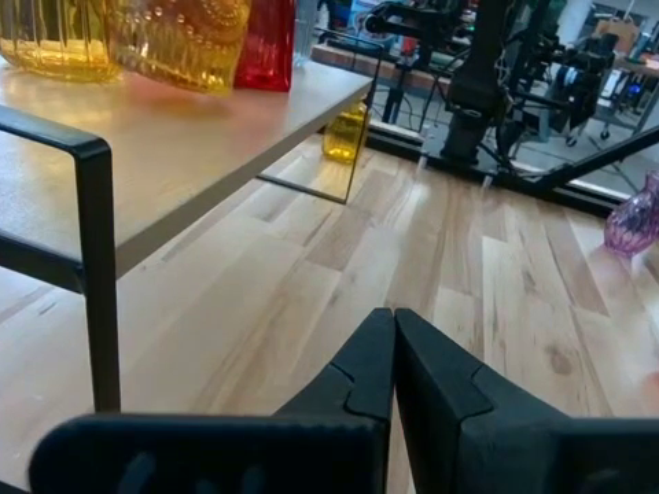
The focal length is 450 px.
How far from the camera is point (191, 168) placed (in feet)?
0.623

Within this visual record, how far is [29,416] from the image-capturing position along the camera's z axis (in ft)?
0.783

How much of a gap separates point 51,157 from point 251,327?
18.6 cm

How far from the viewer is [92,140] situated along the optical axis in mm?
108

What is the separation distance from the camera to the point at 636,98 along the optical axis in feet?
14.183

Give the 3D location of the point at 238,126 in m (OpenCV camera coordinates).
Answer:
(-0.049, -0.066, 0.247)

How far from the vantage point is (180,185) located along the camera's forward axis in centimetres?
17.5

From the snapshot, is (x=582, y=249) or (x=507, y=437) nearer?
(x=507, y=437)

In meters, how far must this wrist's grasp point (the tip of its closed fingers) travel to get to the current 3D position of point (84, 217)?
0.082

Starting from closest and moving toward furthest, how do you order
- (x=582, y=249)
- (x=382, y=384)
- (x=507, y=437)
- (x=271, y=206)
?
(x=507, y=437)
(x=382, y=384)
(x=271, y=206)
(x=582, y=249)

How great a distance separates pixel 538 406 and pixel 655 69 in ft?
17.707

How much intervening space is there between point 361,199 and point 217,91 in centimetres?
31.6

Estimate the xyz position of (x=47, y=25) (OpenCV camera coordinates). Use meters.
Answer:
(-0.141, -0.112, 0.232)

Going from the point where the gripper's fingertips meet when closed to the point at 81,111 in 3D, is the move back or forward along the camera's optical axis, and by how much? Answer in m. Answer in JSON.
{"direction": "forward", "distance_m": 0.109}

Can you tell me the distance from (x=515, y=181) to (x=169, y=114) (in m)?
0.599

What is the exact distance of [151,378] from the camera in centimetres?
27.3

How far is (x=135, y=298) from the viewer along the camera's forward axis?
330 mm

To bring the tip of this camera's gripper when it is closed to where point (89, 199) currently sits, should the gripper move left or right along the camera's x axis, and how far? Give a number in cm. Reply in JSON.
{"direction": "left", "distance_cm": 7.5}

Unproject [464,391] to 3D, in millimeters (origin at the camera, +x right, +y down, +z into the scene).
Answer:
(20, 21, 64)

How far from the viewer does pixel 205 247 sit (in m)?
0.402

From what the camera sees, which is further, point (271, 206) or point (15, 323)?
point (271, 206)

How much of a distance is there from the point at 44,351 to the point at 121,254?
0.612 feet

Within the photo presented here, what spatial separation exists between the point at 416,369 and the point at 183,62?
0.219 metres

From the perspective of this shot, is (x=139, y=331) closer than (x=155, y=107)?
No

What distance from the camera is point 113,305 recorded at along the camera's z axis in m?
0.133

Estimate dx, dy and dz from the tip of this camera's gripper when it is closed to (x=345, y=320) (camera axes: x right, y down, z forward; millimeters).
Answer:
(-4, 38, 243)

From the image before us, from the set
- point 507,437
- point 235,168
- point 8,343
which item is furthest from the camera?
point 8,343
